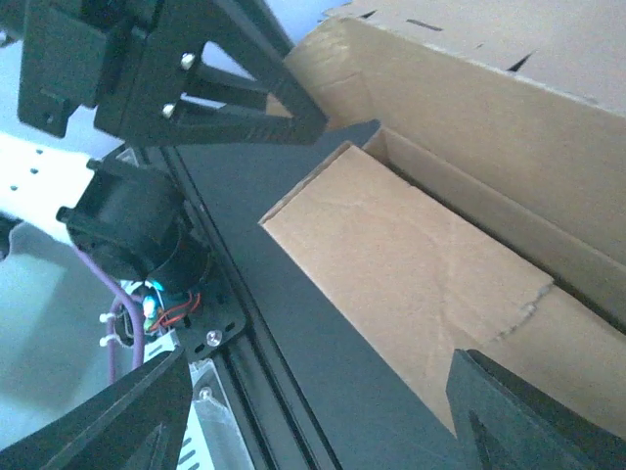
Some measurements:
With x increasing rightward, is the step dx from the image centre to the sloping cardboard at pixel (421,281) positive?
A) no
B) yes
B)
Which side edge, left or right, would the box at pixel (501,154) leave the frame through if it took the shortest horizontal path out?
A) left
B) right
B)
